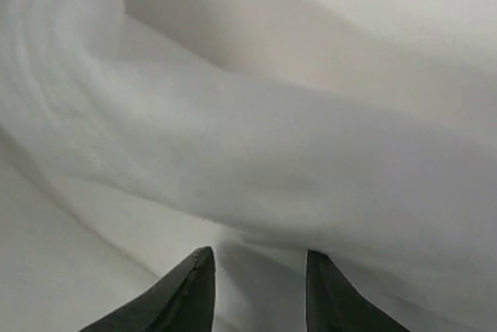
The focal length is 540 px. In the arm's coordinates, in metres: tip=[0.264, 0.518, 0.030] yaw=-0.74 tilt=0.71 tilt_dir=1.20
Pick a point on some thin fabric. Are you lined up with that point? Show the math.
Thin fabric: pixel (425, 77)
Going straight down, the gripper lands at: (267, 254)
Offset right in the image ≈ 0.042 m
Offset up in the image ≈ 0.050 m
Image right, in the arm's axes = (cos(yaw), sin(yaw)) = (cos(-0.74), sin(-0.74)) = (0.738, -0.674)
Image up, in the arm's axes = (-sin(yaw), cos(yaw)) = (0.674, 0.738)
Move = offset right × image right + offset up × image up = 0.042 × (0.738, -0.674) + 0.050 × (0.674, 0.738) = (0.065, 0.009) m
Target = tip + move = (0.264, 0.518) + (0.065, 0.009) = (0.329, 0.527) m
Length of the move = √(0.065² + 0.009²) = 0.066 m
Lined up (within 0.02 m)? 0.066 ≥ 0.02, so no
